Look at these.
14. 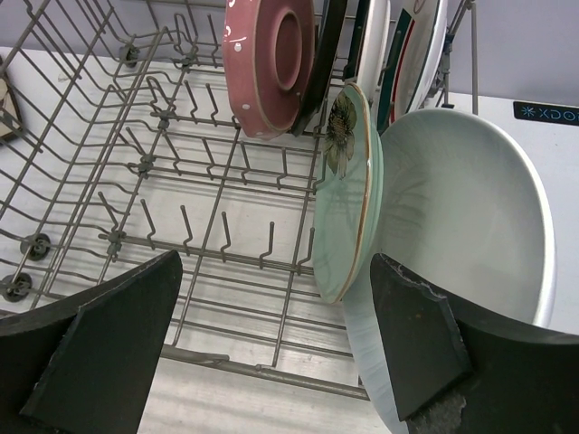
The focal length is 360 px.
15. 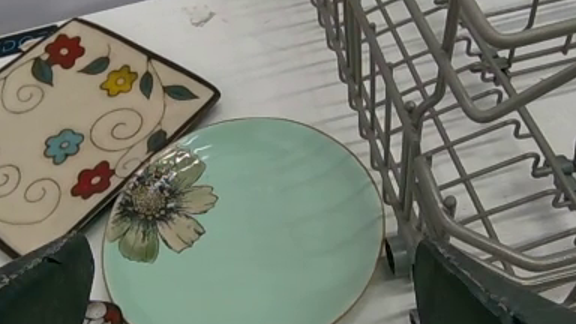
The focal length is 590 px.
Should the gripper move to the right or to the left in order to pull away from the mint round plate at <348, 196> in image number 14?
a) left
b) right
a) left

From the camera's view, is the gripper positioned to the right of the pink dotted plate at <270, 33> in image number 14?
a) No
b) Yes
b) Yes

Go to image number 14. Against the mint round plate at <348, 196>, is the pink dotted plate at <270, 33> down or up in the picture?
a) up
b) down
a) up

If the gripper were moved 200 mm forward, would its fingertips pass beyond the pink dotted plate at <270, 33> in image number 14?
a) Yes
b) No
b) No

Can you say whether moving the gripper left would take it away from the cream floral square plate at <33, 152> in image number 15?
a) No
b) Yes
a) No

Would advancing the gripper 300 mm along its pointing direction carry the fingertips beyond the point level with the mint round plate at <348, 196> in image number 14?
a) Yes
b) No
a) Yes

